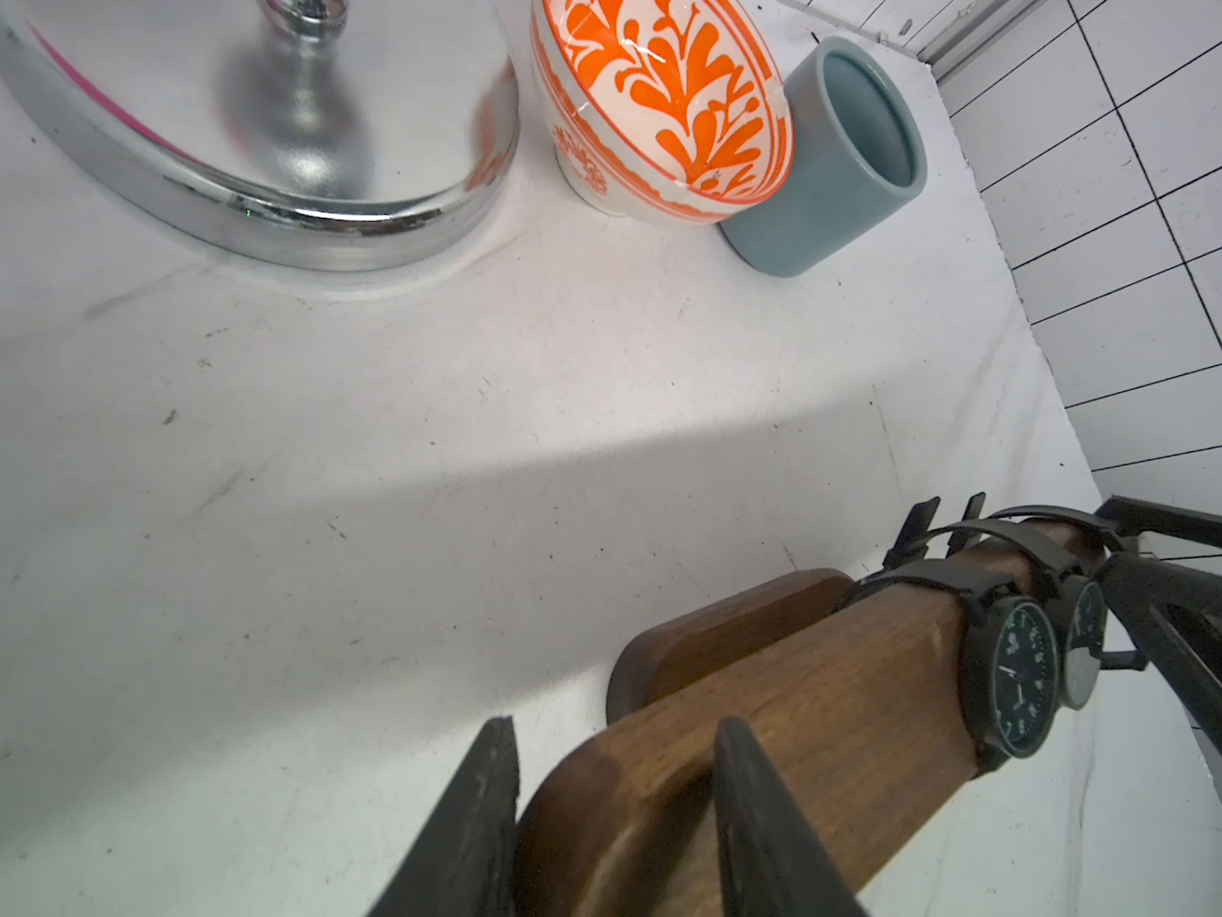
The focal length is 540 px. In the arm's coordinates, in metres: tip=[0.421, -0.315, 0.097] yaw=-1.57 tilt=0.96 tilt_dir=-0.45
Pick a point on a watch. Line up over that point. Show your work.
Watch: pixel (1011, 638)
Where the gripper would land: (588, 738)
Error right in the picture: about 0.115 m
Error up in the picture: about 0.017 m
Picture right, in the arm's axes = (cos(yaw), sin(yaw)) = (cos(-1.57), sin(-1.57)) = (0.001, -1.000)
Picture up, in the arm's axes = (-sin(yaw), cos(yaw)) = (1.000, 0.001)
Move = error right * picture right + error up * picture up = 0.115 * (0.001, -1.000) + 0.017 * (1.000, 0.001) = (0.017, -0.115) m
Target = tip + move = (0.421, -0.315) + (0.017, -0.115) = (0.438, -0.430) m
Distance to move = sqrt(0.017^2 + (-0.115)^2) = 0.116 m
Lined up before the move (within 0.02 m)? 0.116 >= 0.02, so no
